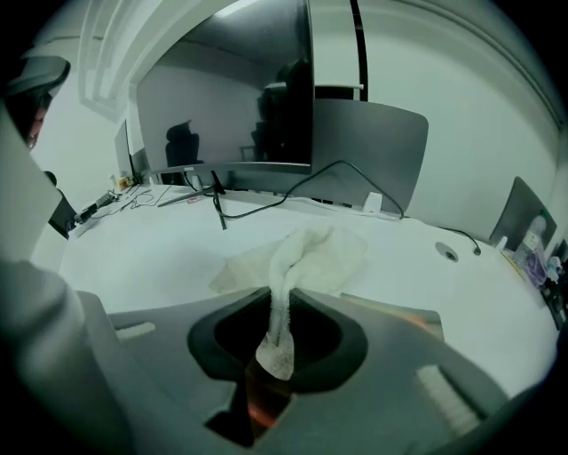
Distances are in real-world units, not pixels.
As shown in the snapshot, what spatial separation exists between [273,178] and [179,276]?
325mm

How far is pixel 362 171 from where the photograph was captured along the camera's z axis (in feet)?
0.908

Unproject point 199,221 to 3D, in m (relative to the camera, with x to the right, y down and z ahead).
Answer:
(-0.208, -0.006, 0.296)

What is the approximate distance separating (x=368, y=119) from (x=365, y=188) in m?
0.161

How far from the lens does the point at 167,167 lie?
32.5 centimetres

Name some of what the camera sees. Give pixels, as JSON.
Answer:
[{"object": "white cloth", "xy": [307, 253]}]

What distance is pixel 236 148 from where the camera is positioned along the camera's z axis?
0.232 m

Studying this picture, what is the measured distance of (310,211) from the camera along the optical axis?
0.329 meters

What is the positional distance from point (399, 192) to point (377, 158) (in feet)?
0.335

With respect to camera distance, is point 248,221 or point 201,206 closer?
point 248,221

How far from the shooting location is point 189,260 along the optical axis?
0.199 meters

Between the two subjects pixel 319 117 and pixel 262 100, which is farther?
pixel 319 117

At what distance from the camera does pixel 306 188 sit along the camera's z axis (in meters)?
0.356

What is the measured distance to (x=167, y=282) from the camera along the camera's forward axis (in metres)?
0.161

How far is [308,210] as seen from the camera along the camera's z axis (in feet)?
1.103

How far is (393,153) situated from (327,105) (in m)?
0.181

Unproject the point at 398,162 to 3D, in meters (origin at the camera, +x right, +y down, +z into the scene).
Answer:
(0.260, -0.141, 0.234)
